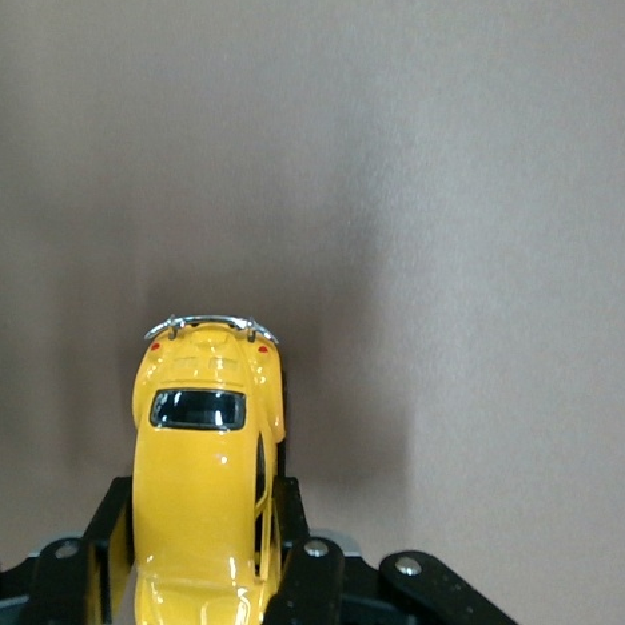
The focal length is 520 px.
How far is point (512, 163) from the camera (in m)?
0.149
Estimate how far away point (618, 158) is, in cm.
14.5
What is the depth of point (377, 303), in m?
0.158
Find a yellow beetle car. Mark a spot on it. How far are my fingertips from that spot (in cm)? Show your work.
Where the fingertips would meet: pixel (204, 506), depth ≈ 16.4 cm
Yellow beetle car: pixel (207, 401), depth ≈ 13.2 cm
Forward = object depth − fingertip depth = 13.2 − 16.4 = -3.2 cm
Right of the fingertips ≈ 0.3 cm
Down from the fingertips ≈ -3.9 cm
Distance = √(forward² + right² + down²) = √((-3.2)² + 0.3² + (-3.9)²) = 5.1 cm
